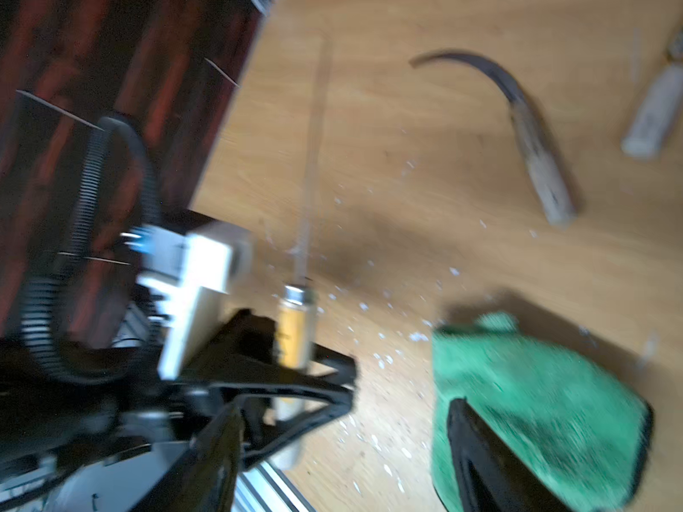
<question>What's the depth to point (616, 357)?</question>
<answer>The camera is separated from point (616, 357) by 245 mm.</answer>
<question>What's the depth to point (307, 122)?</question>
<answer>The camera is separated from point (307, 122) by 495 mm.</answer>
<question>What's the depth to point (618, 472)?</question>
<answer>The camera is separated from point (618, 472) by 190 mm.</answer>
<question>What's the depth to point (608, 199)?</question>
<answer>The camera is separated from point (608, 199) by 269 mm.</answer>
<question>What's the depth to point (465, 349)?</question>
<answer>The camera is separated from point (465, 349) by 253 mm.</answer>
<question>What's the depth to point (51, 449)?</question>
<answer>The camera is separated from point (51, 449) by 144 mm.</answer>
